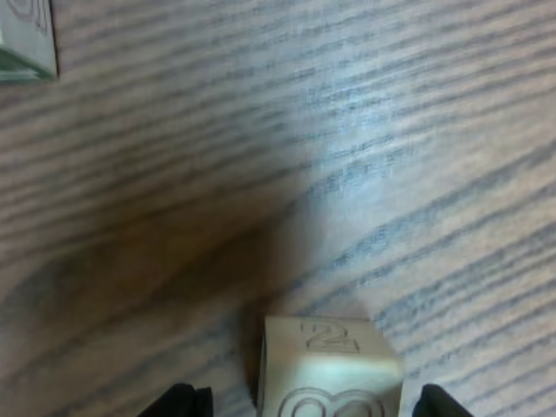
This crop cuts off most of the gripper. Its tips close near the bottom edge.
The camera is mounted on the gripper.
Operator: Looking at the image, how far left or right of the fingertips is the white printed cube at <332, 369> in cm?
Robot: Estimate: 0.9 centimetres to the right.
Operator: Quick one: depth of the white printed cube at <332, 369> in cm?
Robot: Estimated at 9.6 centimetres.
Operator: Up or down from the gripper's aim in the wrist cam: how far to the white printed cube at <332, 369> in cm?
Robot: 0.7 centimetres up.
